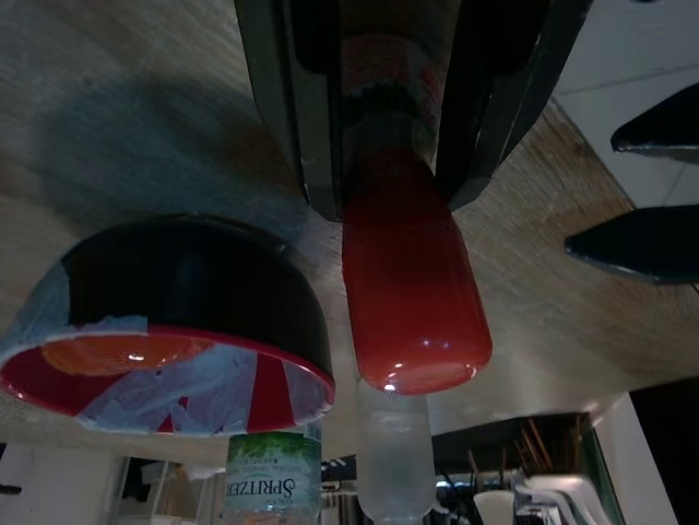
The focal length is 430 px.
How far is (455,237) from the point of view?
80 mm

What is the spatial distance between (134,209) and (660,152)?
0.183 meters

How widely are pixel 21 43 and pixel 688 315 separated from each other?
37.3 centimetres

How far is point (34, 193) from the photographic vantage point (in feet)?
0.570

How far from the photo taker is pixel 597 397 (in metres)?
0.454

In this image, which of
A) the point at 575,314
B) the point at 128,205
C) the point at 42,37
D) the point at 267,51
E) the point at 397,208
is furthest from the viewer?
the point at 575,314

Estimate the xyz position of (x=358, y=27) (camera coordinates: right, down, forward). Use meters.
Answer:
(0.003, -0.061, 0.109)

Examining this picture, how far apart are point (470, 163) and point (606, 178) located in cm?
12.8

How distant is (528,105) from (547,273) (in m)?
0.191

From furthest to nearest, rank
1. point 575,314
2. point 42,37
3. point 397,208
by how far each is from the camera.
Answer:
point 575,314 > point 42,37 > point 397,208

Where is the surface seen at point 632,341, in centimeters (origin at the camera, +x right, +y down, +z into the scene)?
(21.6, 5.4, 32.6)

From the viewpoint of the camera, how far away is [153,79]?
13.3cm

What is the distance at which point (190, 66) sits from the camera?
13.0cm

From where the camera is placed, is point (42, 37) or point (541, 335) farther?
point (541, 335)

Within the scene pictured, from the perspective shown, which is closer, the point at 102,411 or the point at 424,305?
the point at 424,305

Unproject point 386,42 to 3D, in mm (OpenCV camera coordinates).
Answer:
(9, -54, 103)

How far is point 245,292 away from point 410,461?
9.37 inches

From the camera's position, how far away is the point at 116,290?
0.136 meters

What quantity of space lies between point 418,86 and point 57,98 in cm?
11.6

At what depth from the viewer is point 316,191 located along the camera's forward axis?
0.263 feet

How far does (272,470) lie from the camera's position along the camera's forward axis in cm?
27.3

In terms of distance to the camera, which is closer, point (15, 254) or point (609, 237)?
point (609, 237)

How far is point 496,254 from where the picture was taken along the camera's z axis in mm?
220
